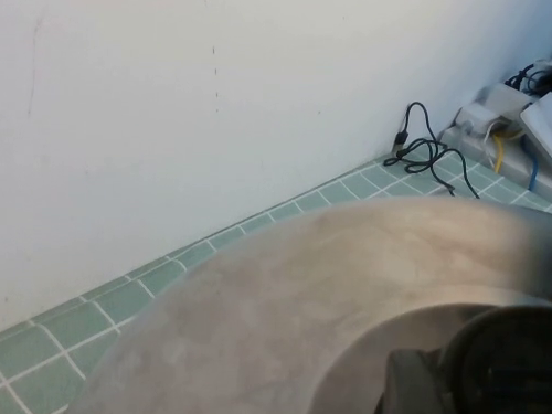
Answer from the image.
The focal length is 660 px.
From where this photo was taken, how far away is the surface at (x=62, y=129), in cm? Roughly 45.4 cm.
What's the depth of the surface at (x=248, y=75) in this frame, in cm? That's 58.2 cm.
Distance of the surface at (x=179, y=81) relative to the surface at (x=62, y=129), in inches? 4.1 in or so.
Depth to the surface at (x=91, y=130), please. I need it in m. 0.474 m or so.
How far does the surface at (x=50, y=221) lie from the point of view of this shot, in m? Roughly 0.491 m.
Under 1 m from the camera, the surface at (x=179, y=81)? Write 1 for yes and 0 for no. 1
